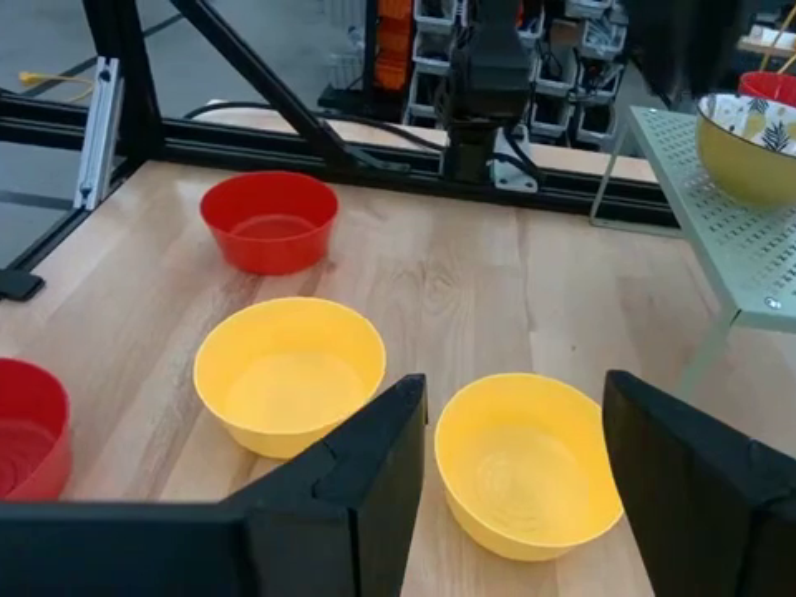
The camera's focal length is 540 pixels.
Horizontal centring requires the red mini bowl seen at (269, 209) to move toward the right.
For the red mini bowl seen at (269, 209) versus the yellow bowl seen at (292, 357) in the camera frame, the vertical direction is up.
